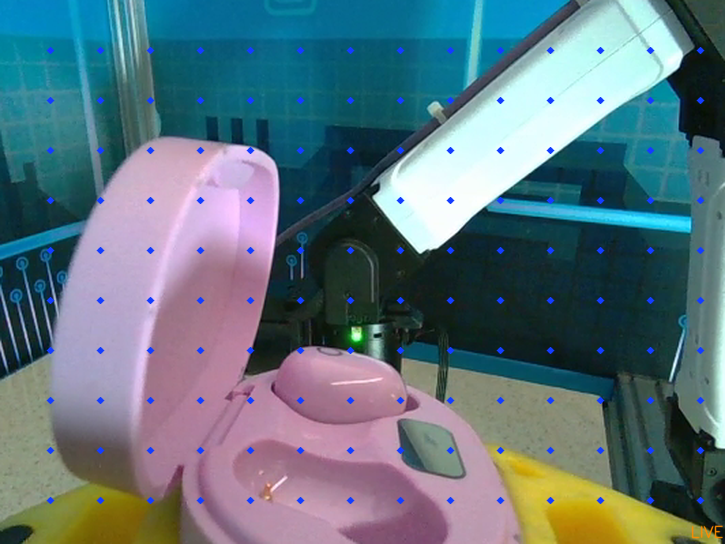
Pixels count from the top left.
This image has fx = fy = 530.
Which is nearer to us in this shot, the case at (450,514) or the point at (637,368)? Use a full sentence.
From the camera's viewpoint, the closer of the case at (450,514) and the point at (637,368) is the case at (450,514).
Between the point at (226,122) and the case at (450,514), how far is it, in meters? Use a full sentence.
A string stretched from the case at (450,514) to the point at (226,122) would measure 0.794 metres.
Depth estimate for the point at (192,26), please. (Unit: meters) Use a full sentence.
Seen from the camera, the point at (192,26) lies at a depth of 0.747 metres.
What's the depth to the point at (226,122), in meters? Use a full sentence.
The point at (226,122) lies at roughly 0.779 metres from the camera.
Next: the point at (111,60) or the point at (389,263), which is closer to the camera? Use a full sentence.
For the point at (111,60) versus the point at (389,263), closer to the camera is the point at (389,263).
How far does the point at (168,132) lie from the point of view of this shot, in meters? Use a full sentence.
Relative to the camera, the point at (168,132) sits at a depth of 0.818 metres.
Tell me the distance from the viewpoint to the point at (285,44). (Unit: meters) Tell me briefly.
The depth of the point at (285,44) is 0.713 metres.
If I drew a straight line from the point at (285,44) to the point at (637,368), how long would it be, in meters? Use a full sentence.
From the point at (285,44) to the point at (637,368) it is 0.629 metres.
